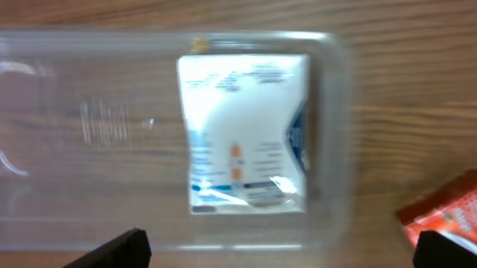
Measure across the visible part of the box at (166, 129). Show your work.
True span ≈ 20.9 cm
Opposite edges: (166, 33), (166, 250)
Apparent span = 250 − 33 = 217 px
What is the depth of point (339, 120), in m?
0.28
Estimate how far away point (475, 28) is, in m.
0.26
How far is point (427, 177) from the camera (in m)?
0.29
